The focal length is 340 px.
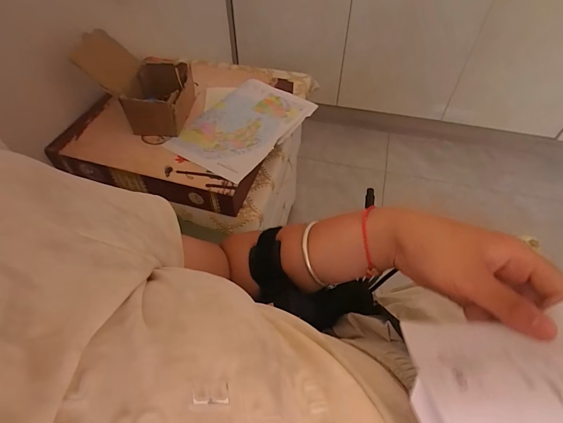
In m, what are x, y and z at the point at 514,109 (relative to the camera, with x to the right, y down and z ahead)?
(0.821, -0.358, 1.190)

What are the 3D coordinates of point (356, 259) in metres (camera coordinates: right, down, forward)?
(0.063, 0.039, 0.281)

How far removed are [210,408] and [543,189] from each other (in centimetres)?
152.7

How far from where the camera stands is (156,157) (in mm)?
564

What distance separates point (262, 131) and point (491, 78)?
102.2 cm

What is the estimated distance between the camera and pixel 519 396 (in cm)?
16.3

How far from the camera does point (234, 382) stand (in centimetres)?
13.9

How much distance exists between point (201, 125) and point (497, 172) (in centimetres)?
119.5

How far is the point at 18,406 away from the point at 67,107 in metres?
0.584

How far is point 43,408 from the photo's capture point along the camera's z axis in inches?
4.18

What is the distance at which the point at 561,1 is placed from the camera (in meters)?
0.965

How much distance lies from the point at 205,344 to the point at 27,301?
69 millimetres

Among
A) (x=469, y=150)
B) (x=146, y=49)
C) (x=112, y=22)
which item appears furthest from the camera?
(x=469, y=150)

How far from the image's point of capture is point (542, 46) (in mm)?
1056

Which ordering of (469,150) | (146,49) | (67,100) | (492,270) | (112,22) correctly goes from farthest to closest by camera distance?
1. (469,150)
2. (146,49)
3. (112,22)
4. (67,100)
5. (492,270)

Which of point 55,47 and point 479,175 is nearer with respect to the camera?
point 55,47

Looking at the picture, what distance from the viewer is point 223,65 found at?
74.7 centimetres

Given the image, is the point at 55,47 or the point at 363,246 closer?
the point at 363,246

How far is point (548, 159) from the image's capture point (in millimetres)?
1212

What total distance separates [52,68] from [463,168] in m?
1.347

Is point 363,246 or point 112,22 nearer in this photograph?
point 363,246

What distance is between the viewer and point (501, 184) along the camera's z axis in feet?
4.287

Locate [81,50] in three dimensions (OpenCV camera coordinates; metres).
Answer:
(-0.303, -0.243, 0.512)
